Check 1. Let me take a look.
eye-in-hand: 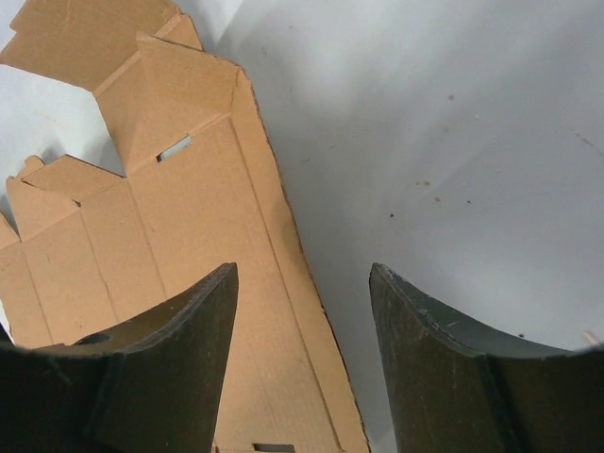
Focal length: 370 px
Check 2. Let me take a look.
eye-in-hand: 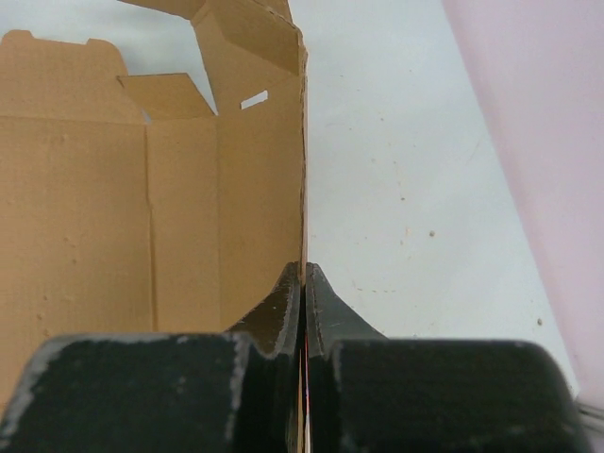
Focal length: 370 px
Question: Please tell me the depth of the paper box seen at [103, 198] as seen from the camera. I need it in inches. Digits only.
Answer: 9.5

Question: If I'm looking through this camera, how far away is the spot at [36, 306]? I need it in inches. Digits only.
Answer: 8.9

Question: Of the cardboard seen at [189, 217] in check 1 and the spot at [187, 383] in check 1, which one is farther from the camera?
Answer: cardboard seen at [189, 217] in check 1

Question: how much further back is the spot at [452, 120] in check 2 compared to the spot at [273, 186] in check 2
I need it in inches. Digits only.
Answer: 9.9

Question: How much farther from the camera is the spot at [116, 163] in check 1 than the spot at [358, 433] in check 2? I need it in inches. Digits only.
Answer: 8.4

